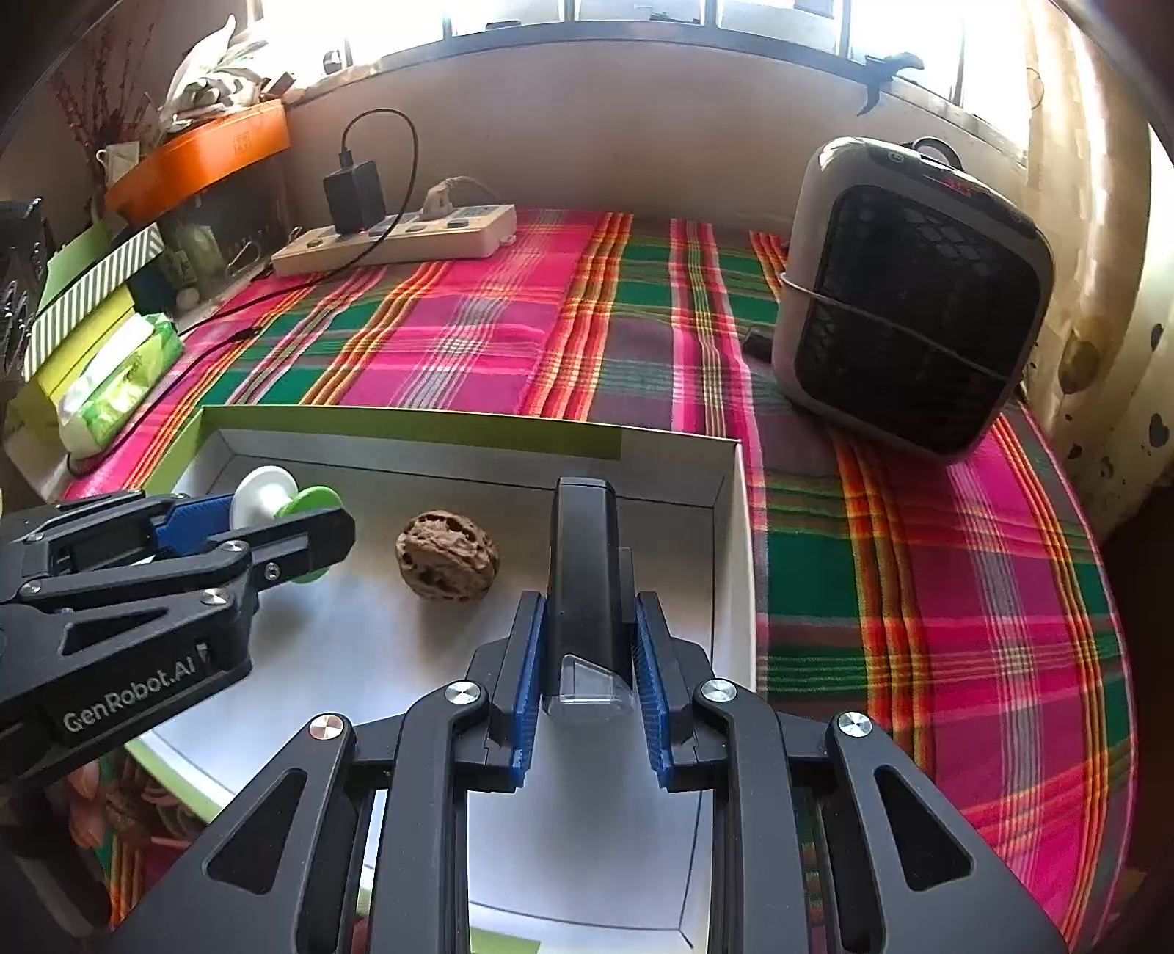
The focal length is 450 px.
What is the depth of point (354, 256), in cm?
32.4
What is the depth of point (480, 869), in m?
0.087
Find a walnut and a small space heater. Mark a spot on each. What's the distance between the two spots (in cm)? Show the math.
Walnut: at (446, 555), depth ~ 12.2 cm
Small space heater: at (915, 282), depth ~ 12.0 cm
Gap across the image ~ 18.6 cm
Depth gap = 12.2 - 12.0 = 0.2 cm
Distance = sqrt(gap across the image**2 + depth gap**2) = sqrt(18.6**2 + 0.2**2) = 18.6 cm
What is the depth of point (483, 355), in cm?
22.5
